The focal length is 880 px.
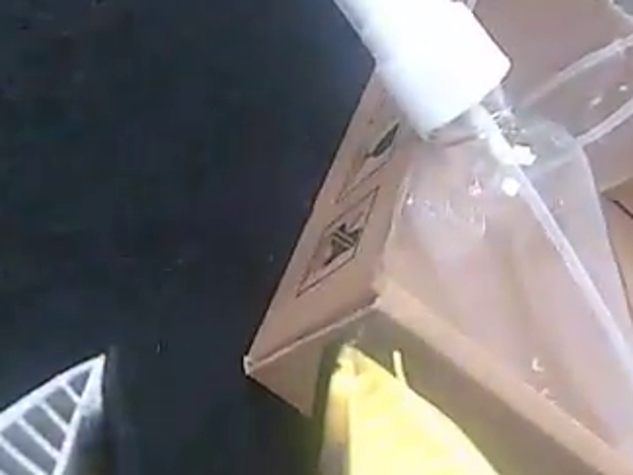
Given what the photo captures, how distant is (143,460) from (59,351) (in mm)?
29

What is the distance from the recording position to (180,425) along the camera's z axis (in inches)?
7.56

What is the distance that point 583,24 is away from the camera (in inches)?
11.12

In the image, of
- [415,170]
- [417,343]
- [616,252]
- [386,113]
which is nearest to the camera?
[417,343]

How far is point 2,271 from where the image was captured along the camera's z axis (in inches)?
7.19

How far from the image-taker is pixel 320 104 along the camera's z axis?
0.856 feet

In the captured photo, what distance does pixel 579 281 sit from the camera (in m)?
0.206

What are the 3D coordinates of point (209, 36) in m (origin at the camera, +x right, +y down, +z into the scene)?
(-0.030, -0.056, 0.247)

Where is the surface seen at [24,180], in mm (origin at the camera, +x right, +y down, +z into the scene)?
(-66, -13, 195)

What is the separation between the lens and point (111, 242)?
0.201 m

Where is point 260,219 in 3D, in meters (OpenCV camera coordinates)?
(-0.015, -0.005, 0.230)

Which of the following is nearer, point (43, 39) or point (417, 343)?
point (417, 343)

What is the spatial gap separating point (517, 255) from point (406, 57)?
0.173 feet

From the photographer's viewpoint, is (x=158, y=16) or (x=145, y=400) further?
(x=158, y=16)

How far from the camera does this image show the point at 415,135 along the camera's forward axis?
0.660 feet

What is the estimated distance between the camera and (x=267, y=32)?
0.261m

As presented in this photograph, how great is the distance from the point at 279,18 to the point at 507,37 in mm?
77

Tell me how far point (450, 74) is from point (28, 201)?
0.095 metres

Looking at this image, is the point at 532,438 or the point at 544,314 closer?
the point at 532,438

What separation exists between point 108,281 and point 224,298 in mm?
30

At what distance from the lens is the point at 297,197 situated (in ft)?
0.789

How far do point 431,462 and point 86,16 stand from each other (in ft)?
0.527

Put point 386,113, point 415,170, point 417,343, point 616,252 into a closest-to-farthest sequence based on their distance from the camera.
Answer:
point 417,343
point 415,170
point 386,113
point 616,252
